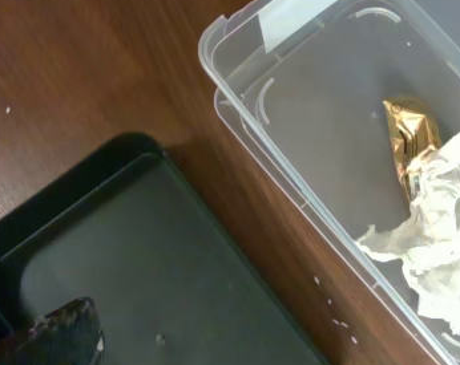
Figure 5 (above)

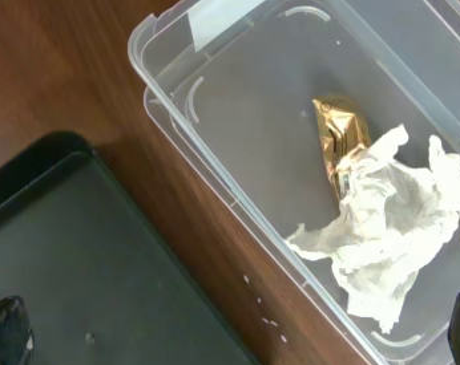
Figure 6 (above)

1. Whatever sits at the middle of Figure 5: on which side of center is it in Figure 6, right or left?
left
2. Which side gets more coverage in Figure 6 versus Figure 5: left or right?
right
